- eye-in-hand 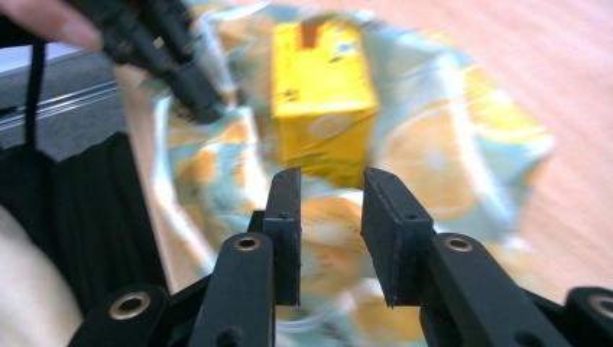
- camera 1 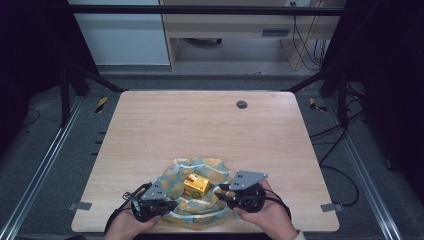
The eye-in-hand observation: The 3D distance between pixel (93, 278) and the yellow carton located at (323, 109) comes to 24 centimetres.
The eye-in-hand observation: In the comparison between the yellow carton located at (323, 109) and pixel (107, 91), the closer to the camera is the yellow carton located at (323, 109).
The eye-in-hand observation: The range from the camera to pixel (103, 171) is 31 centimetres.
